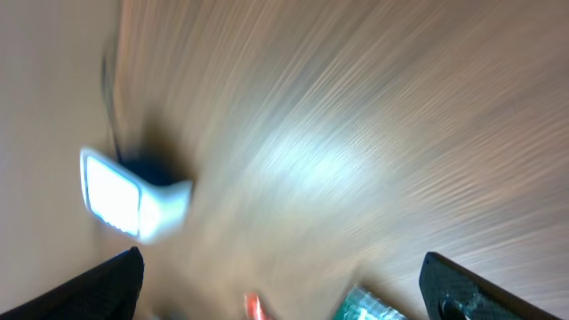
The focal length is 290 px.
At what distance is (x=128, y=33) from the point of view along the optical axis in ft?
1.113

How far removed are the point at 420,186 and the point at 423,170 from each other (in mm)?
14

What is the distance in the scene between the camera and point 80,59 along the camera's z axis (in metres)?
0.358

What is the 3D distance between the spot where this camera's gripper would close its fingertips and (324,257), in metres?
0.225

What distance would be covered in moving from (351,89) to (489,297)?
0.172 meters

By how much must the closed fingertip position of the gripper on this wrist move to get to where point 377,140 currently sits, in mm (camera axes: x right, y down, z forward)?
(73, -49, 125)

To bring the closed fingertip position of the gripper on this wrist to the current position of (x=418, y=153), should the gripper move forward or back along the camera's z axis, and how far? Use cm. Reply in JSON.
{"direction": "forward", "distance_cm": 11.1}

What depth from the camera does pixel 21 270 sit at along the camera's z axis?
0.551 meters

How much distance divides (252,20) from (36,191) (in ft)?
1.436

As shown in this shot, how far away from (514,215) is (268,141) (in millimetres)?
198

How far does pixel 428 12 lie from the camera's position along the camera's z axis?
0.170m

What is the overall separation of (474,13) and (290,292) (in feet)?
1.111

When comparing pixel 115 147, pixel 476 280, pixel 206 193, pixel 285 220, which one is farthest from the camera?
pixel 115 147

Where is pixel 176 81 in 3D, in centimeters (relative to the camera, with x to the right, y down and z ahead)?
(-11.9, -8.8, 32.6)

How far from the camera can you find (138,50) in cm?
34.2

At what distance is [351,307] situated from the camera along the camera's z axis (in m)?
0.310

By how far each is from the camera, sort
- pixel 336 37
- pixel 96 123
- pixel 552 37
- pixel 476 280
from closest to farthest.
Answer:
1. pixel 476 280
2. pixel 552 37
3. pixel 336 37
4. pixel 96 123

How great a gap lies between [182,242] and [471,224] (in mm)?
423

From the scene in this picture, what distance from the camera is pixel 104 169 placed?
0.363 meters

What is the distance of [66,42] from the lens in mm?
338

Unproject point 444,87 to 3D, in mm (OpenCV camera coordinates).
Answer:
(103, -45, 180)

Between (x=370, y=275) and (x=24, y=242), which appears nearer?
(x=370, y=275)

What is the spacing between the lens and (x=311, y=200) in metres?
0.282

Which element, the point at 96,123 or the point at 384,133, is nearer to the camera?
the point at 384,133

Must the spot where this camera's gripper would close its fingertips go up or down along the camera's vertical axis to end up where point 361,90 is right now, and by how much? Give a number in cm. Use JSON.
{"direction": "up", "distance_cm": 8.5}

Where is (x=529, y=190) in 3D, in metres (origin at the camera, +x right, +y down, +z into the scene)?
(0.153, 0.020, 0.176)

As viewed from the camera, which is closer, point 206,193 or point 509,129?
point 509,129
